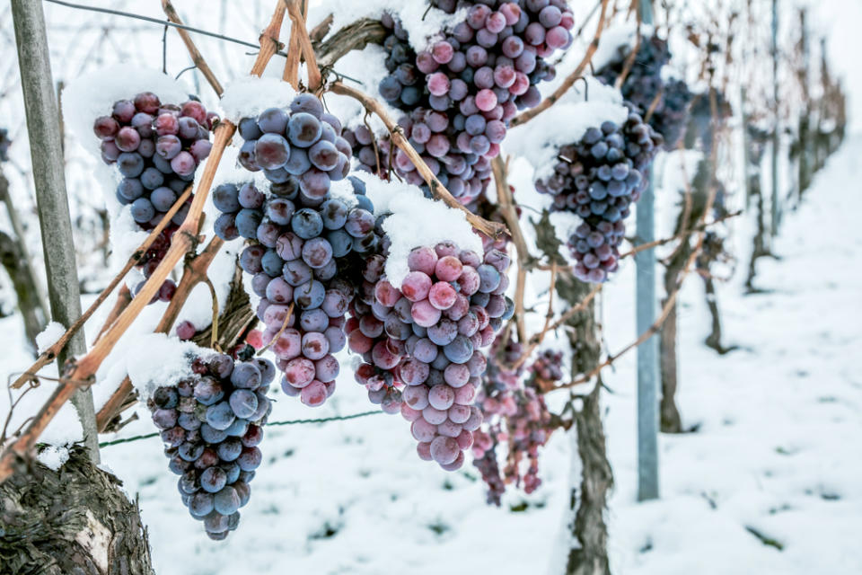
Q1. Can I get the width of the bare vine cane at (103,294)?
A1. 0.005m

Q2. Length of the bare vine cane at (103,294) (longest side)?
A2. 0.135m

